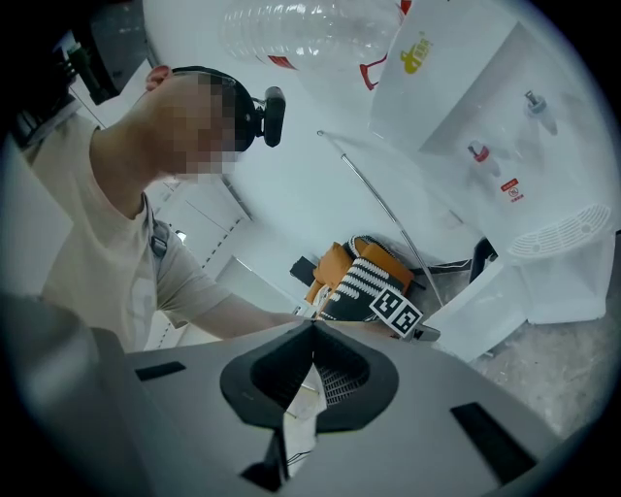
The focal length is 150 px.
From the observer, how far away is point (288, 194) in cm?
131.2

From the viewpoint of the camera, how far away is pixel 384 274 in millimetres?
849

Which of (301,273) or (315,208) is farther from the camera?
(301,273)

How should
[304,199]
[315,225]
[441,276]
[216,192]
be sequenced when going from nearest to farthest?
[441,276] → [304,199] → [315,225] → [216,192]

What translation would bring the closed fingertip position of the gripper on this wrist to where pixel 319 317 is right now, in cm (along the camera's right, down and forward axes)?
(4.4, 35.8, 74.1)

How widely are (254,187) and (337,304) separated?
1657mm

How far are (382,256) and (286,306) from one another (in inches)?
113.96

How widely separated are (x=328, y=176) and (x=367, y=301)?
753mm

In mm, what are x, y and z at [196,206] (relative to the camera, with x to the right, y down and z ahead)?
(-1971, -741, 2044)

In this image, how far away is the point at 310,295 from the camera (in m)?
2.268

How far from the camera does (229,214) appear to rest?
2998mm

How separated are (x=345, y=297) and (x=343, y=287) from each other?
62mm

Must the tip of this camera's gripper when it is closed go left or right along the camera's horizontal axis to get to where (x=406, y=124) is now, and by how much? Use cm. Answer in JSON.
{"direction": "right", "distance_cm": 14.4}

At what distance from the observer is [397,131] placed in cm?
17.5

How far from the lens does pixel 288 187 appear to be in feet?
3.909

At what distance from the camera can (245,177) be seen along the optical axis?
5.118 feet

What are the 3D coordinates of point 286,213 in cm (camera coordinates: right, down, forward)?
(-33.4, -46.2, 178.1)

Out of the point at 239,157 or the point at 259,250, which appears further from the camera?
the point at 259,250

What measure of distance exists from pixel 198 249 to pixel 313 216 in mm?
2813

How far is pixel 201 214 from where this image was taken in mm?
2250

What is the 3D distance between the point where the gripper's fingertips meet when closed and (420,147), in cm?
28.3

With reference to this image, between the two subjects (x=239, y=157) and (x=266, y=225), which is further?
(x=266, y=225)

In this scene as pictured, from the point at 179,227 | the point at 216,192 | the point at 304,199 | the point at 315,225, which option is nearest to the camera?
the point at 304,199

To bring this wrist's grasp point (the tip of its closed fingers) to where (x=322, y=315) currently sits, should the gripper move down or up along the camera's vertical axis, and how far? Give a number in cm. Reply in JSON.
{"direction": "down", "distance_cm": 33.8}

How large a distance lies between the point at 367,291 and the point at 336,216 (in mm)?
609

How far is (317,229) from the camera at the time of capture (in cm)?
159.4

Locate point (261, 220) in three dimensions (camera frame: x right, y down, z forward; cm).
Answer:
(-116.5, -65.8, 315.8)
